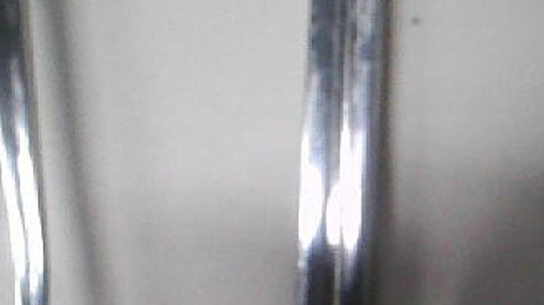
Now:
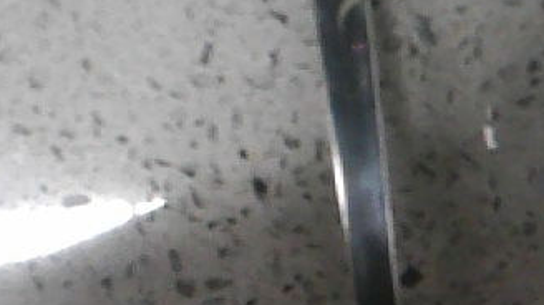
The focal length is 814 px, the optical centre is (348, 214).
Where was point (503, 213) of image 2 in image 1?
out of view
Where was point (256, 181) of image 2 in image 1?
out of view
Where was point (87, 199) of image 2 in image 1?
out of view
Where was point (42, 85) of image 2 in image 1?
out of view
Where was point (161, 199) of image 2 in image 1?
out of view
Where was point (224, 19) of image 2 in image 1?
out of view
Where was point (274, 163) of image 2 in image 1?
out of view
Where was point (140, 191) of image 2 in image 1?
out of view
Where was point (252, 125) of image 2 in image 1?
out of view
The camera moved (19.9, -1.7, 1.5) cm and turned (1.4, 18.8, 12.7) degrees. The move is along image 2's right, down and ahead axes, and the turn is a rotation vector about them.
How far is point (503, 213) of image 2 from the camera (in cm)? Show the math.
Match in image 1: out of view, so can't triangulate
Estimated depth: about 12.6 cm
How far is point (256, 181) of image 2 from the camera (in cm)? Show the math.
Match in image 1: out of view, so can't triangulate
Estimated depth: about 12.1 cm
